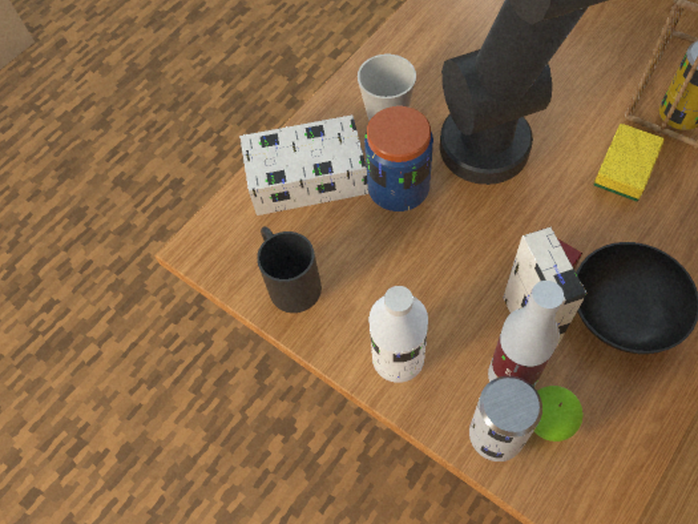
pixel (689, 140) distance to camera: 39 inches
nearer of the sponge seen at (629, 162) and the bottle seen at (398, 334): the bottle
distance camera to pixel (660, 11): 45 inches
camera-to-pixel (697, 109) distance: 38 inches
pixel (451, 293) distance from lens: 36 inches
